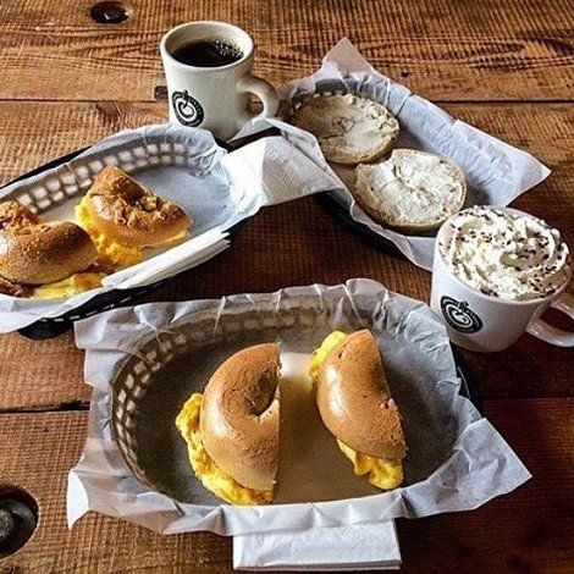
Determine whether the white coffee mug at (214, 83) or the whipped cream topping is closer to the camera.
The whipped cream topping sits closer.
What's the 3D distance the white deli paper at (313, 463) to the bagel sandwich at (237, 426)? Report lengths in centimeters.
Approximately 5.9 cm.
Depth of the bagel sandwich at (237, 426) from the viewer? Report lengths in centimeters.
Estimated at 69.3 cm.
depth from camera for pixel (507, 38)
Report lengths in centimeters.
108.4 cm.
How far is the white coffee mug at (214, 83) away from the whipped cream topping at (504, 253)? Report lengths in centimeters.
Straight line: 26.7 cm.
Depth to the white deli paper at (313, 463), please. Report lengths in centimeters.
It's about 71.8 cm away.
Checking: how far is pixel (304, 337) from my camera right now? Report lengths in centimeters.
I'd say 78.1 cm.
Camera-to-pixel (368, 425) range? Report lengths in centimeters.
I'd estimate 70.0 cm.
